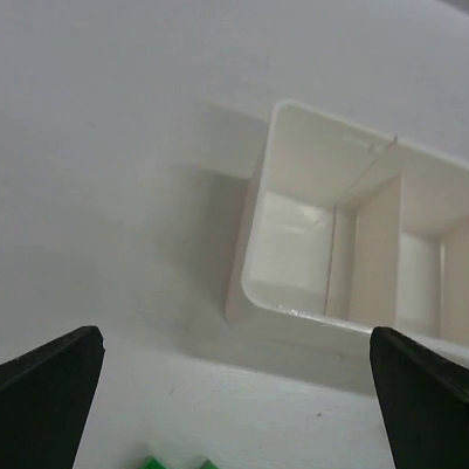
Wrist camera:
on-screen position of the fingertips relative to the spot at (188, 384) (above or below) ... Above.
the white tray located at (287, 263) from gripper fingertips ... 21.6 centimeters.
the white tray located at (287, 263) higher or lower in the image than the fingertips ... Higher.
